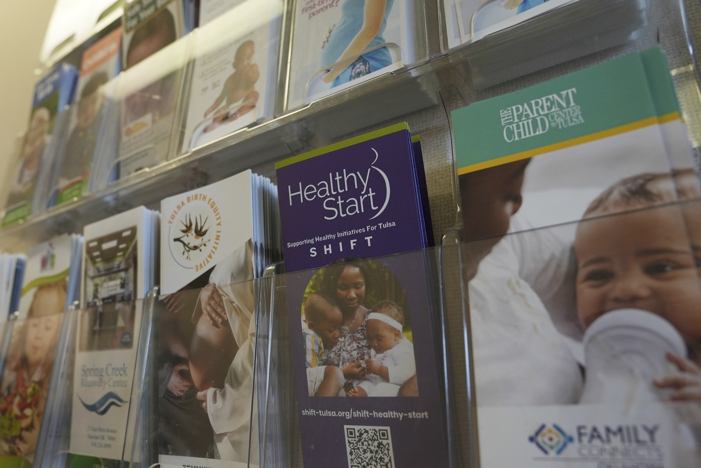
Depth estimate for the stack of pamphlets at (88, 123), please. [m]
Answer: I'd estimate 0.689 m.
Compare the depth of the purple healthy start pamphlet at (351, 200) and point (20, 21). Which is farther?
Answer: Point (20, 21) is further.
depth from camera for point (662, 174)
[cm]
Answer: It's 30.7 cm away.
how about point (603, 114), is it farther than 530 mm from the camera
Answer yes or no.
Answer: No.
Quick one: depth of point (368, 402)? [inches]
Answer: It's roughly 14.7 in from the lens.
